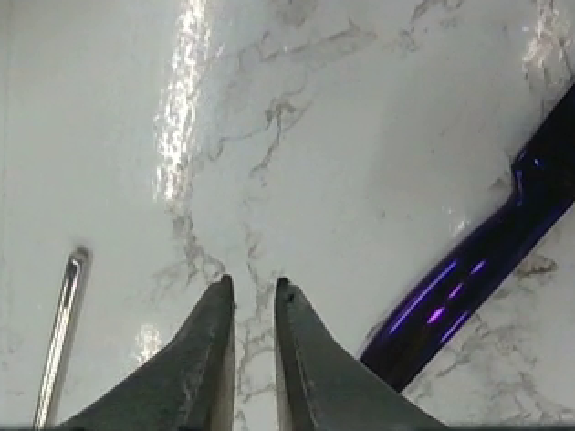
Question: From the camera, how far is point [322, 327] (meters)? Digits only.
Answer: 0.118

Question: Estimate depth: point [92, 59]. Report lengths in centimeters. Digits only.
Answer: 20.2

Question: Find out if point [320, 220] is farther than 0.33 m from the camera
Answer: no

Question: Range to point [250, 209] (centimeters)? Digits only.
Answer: 21.0

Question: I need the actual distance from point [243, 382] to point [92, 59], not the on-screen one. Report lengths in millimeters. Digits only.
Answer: 114

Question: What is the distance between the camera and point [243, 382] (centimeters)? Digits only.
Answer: 23.9

